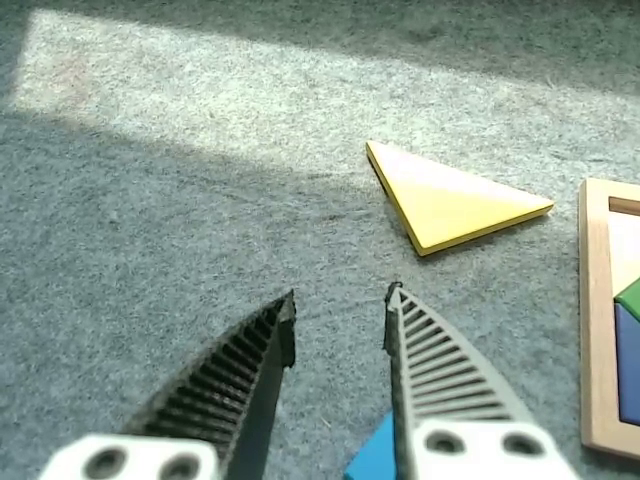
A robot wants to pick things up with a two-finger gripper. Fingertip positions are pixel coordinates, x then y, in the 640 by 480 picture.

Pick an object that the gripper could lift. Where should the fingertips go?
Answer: [[413, 276], [460, 162]]

